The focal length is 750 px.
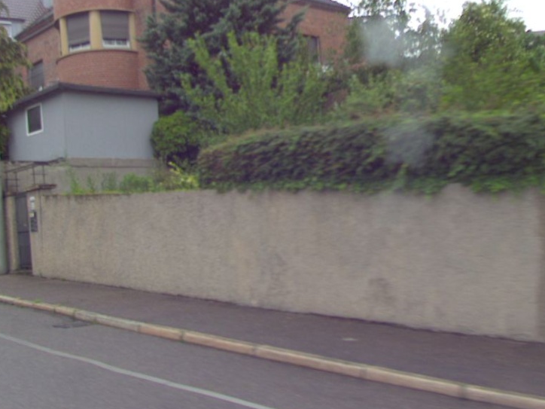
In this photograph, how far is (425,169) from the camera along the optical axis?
951cm

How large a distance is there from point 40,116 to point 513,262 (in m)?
16.9

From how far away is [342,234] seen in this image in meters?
10.4

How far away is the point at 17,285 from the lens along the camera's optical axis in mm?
16608

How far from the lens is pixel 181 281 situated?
42.4 ft

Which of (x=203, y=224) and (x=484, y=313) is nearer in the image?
(x=484, y=313)

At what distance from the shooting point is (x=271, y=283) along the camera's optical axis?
36.7 feet

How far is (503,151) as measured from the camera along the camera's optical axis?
8937mm

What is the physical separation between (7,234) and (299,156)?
10.1 metres

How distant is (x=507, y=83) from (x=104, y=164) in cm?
1320

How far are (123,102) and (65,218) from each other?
6.12m

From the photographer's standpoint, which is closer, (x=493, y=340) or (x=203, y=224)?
(x=493, y=340)

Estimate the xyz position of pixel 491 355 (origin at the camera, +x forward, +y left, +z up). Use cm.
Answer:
(842, -244, -164)

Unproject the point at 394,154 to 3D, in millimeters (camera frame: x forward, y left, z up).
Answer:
(9795, -1578, 625)

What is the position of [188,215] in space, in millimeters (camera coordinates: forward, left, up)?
(12830, 1444, -191)

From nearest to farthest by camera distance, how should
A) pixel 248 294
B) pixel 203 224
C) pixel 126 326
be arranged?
pixel 126 326 → pixel 248 294 → pixel 203 224

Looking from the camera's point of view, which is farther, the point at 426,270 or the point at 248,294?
the point at 248,294

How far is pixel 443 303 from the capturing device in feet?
30.6

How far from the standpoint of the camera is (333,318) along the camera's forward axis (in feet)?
34.1

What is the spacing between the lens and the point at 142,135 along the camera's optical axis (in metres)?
21.6

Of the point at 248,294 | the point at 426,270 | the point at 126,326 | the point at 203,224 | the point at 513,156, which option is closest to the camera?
the point at 513,156

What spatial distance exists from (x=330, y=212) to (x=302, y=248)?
70 cm

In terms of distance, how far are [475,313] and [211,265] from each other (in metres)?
4.75
